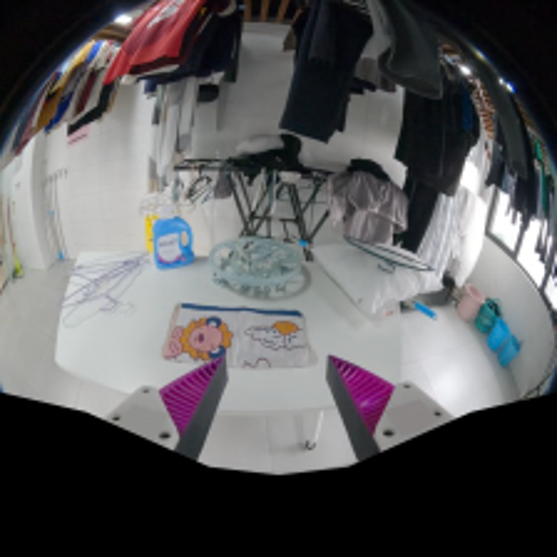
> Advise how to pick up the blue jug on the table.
Grip it firmly by its handle, keeping it upright.
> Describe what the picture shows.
A gripper with magenta-ribbed fingers faces a white table with a cartoon-print cloth, hangers, a blue jug and a round pale-blue item, in a room full of hanging clothes.
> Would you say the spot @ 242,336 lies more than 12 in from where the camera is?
yes
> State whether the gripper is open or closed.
The gripper is open.
